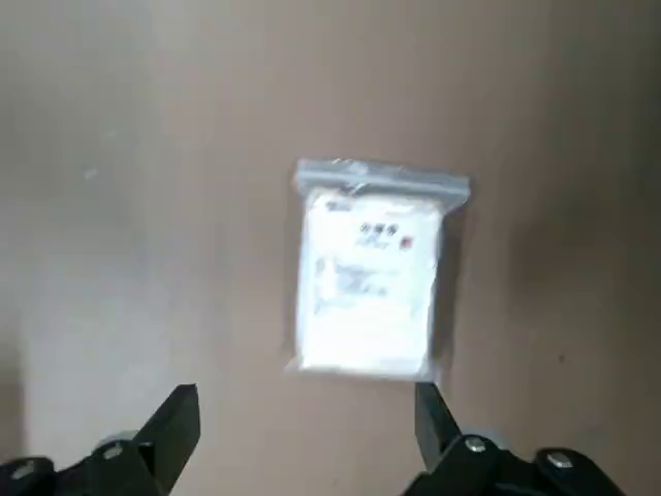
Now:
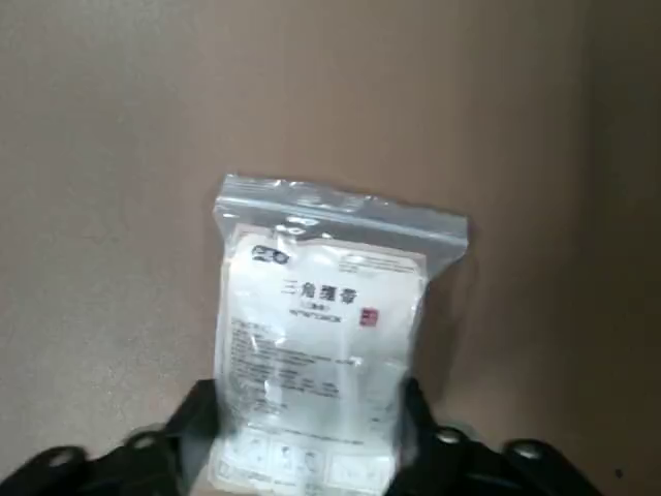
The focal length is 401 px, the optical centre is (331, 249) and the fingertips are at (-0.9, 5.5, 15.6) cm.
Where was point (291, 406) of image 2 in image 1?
[357, 305]
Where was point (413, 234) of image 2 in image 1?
[432, 188]
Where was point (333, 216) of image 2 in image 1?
[377, 179]
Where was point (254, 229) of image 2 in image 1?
[325, 191]
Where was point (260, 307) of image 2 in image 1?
[333, 241]
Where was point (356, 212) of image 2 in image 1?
[393, 176]
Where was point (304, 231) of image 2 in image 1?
[358, 190]
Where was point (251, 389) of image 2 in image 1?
[329, 296]
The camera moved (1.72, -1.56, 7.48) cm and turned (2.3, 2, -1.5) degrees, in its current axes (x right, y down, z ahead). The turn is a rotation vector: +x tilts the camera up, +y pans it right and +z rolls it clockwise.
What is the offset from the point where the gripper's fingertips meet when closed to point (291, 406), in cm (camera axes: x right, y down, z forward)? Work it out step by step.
Same point in image 1: (357, 305)
Lens distortion: small
With the camera's turn undone = (357, 305) rotated by (-2.3, -2, 1.5) degrees = (341, 322)
Shift in y = 322 − 406 = -84 px
Pixels from centre = 322 − 249 = 73 px
Depth = (focal length × move down − pixels from centre × move ahead) ÷ shift = (401 × (-1.56) − 73 × 7.48) ÷ (-84) = (-625.56 − 546.04) ÷ (-84) = -1171.6 ÷ (-84) = 13.9 cm
Right of the camera = (x − centre x) × depth ÷ focal length = (291 − 331) × 13.9 ÷ 401 = -1.4 cm
Down from the camera = (y − centre y) × depth ÷ focal length = (406 − 249) × 13.9 ÷ 401 = 5.4 cm
Offset = (right, down, depth) − fingertips = (-1.4, 5.4, 13.9) − (-0.9, 5.5, 15.6) = (-0.5, -0.1, -1.7) cm
Between the fingers? yes
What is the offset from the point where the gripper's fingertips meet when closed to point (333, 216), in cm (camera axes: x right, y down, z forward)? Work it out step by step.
Same point in image 1: (377, 179)
Lens distortion: small
With the camera's turn undone = (377, 179) rotated by (-2.3, -2, 1.5) degrees = (364, 197)
Shift in x = 364 − 333 = 31 px
Pixels from centre = 364 − 331 = 33 px
Depth = (focal length × move right − pixels from centre × move ahead) ÷ shift = (401 × 1.72 − 33 × 7.48) ÷ 31 = (689.72 − 246.84) ÷ 31 = 442.88 ÷ 31 = 14.3 cm
Right of the camera = (x − centre x) × depth ÷ focal length = (333 − 331) × 14.3 ÷ 401 = 0.1 cm
Down from the camera = (y − centre y) × depth ÷ focal length = (216 − 249) × 14.3 ÷ 401 = -1.2 cm
Offset = (right, down, depth) − fingertips = (0.1, -1.2, 14.3) − (-0.9, 5.5, 15.6) = (1.0, -6.7, -1.3) cm
Between the fingers? no
